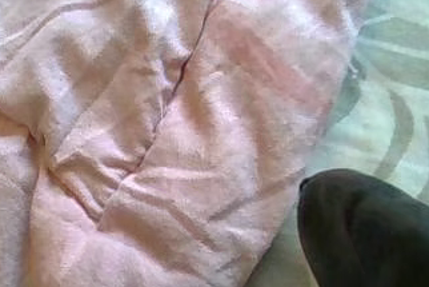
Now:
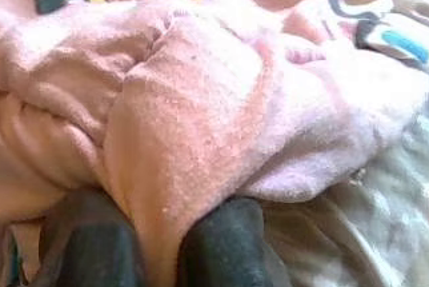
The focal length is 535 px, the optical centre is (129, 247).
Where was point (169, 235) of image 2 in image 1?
moved
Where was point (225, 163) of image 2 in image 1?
moved
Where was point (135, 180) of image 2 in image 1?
moved
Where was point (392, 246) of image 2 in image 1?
out of view
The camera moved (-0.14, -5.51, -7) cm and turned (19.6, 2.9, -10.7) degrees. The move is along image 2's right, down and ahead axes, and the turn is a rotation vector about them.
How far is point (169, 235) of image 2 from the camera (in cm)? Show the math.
In image 1: it moved, so can't triangulate
Depth ≈ 6.9 cm
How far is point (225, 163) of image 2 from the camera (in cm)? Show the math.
In image 1: it moved, so can't triangulate
Depth ≈ 7.5 cm
